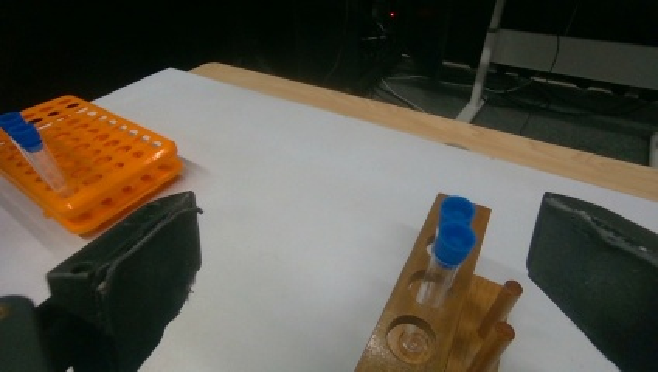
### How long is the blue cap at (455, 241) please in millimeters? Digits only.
20

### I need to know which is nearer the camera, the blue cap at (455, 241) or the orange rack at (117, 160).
blue cap

